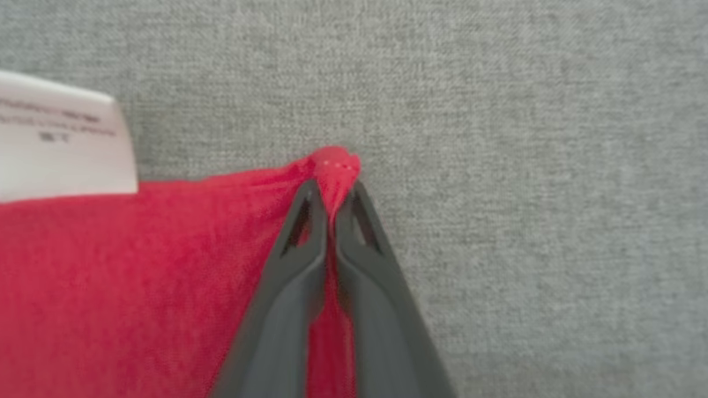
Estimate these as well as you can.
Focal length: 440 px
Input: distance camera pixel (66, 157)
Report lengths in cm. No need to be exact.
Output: About 8 cm.
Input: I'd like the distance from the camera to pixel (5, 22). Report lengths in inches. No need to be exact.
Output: Approximately 3 in.
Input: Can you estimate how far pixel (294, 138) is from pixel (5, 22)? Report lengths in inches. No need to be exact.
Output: Somewhere around 3 in.
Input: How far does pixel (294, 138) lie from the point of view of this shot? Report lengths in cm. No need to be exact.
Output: I'd estimate 10 cm.
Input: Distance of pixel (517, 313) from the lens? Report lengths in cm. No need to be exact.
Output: The depth is 10 cm.
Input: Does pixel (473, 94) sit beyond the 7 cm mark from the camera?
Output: Yes.
